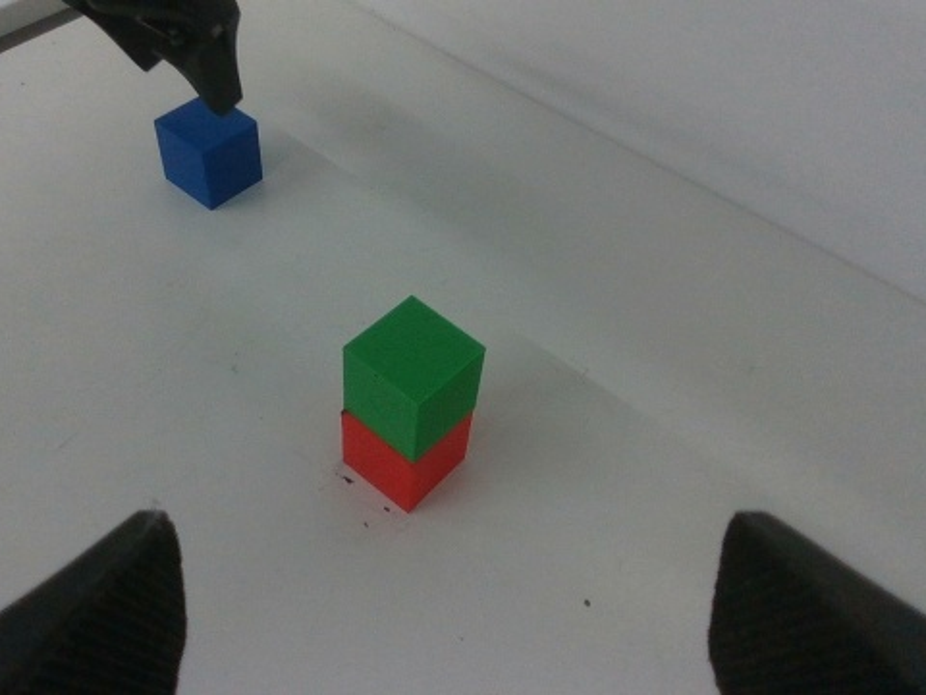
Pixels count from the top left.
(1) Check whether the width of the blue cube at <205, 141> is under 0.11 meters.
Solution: yes
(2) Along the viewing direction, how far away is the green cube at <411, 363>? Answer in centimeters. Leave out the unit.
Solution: 41.0
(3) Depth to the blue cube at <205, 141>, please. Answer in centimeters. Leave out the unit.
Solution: 59.9
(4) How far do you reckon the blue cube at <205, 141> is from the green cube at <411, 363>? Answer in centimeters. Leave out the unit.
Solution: 27.7
